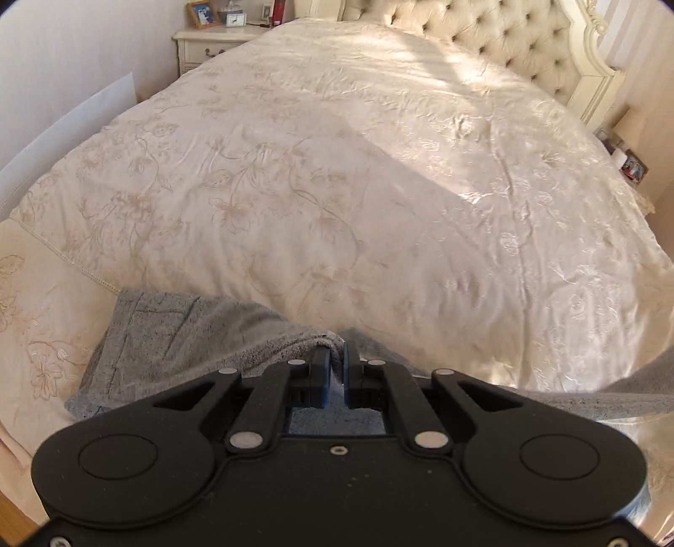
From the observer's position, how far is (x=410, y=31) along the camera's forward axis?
1.18m

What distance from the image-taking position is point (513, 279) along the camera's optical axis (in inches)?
17.93

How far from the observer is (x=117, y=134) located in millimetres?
446

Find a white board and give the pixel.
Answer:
(71, 130)

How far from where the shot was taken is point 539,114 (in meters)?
1.01

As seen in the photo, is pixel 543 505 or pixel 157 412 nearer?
pixel 543 505

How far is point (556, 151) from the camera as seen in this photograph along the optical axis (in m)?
0.90

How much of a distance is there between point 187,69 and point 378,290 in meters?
1.74

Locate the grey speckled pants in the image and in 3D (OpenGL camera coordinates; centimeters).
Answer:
[177,332], at (-15.0, -5.3, -25.5)

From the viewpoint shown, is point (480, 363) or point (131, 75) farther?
point (131, 75)

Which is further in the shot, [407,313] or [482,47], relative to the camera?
[482,47]

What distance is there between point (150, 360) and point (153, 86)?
1.67 m

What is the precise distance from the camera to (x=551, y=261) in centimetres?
50.9

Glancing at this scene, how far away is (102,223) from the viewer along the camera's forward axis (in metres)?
0.35

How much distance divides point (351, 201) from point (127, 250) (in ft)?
1.10

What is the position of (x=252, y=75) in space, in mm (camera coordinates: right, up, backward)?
(-238, 543, -696)

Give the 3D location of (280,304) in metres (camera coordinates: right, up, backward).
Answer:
(-0.068, -0.035, -0.352)

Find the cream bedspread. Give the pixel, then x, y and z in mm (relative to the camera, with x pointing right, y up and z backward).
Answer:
(379,189), at (65, 142, -501)

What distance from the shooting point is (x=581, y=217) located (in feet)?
2.13

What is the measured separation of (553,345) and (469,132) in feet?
2.06
